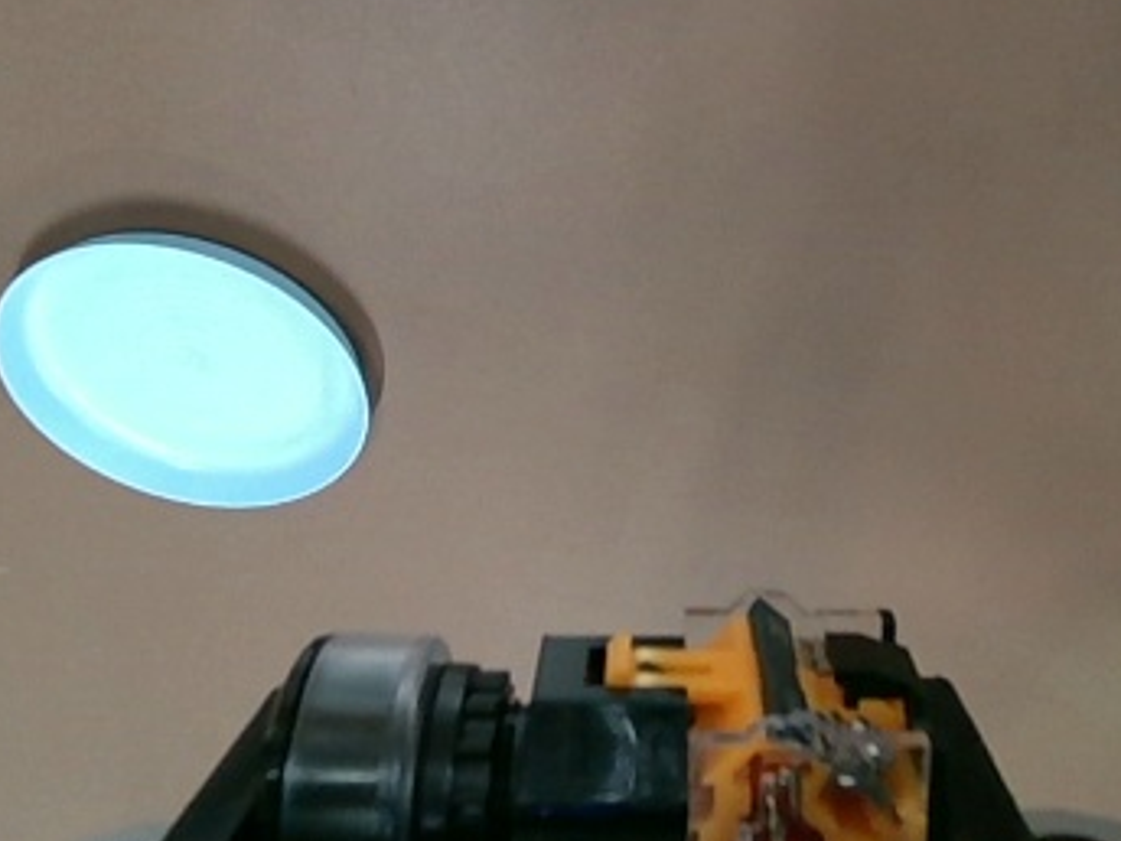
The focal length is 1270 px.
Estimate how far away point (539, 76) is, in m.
0.526
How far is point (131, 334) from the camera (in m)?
0.628
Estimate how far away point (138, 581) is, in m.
0.769
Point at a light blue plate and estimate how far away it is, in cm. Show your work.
Position in the image: (161, 356)
Edge pixels: (5, 297), (362, 440)
Apparent size = √((362 − 5)² + (440 − 297)²) = 385 px
Physical size ≈ 18.5 cm
Depth = focal length × physical size / apparent size = 1270 × 18.5 / 385 = 61.0 cm
